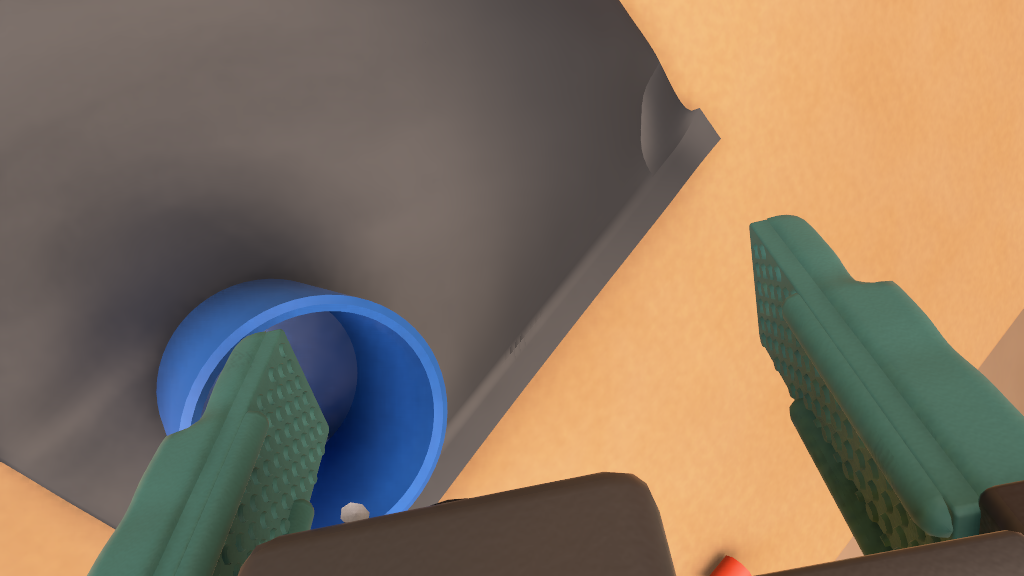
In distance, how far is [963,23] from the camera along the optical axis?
42.3 cm

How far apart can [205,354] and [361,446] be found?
2.72 inches

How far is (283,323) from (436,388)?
0.062m

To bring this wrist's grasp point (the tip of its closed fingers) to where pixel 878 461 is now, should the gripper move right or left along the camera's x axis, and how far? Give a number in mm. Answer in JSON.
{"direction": "right", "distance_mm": 43}

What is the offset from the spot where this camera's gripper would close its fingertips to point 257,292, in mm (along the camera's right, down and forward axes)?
(-71, -8, 46)

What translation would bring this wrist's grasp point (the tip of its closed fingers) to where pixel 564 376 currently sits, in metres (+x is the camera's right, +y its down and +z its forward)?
(0.019, 0.026, 0.148)

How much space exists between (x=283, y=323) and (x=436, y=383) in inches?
2.42

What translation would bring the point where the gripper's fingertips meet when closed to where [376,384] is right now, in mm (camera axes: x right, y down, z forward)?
(-45, 21, 79)

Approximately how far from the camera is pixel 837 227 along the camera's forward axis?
38.6 cm

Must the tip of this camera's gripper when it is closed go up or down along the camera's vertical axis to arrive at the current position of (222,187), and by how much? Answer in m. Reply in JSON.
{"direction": "up", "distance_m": 0.038}

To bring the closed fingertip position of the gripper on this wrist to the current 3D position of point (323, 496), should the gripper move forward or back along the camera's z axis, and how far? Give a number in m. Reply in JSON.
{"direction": "forward", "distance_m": 0.060}

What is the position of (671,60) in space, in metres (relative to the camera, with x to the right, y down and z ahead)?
(0.066, -0.095, 0.316)

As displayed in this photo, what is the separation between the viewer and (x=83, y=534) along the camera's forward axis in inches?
8.70

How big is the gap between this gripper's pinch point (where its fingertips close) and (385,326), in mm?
53

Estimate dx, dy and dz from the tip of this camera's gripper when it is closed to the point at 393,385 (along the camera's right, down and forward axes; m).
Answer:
(-0.038, 0.020, 0.068)

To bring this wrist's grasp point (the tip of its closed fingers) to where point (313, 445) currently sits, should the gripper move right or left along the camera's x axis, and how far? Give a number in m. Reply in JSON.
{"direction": "left", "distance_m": 0.044}

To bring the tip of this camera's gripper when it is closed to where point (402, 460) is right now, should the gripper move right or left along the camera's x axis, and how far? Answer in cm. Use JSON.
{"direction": "left", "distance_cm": 3.3}

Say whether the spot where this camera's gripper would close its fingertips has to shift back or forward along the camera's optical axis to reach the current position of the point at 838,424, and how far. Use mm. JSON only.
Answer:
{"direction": "back", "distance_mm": 42}

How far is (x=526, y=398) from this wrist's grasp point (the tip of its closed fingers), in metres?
0.144

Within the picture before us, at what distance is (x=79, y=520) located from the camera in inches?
8.66
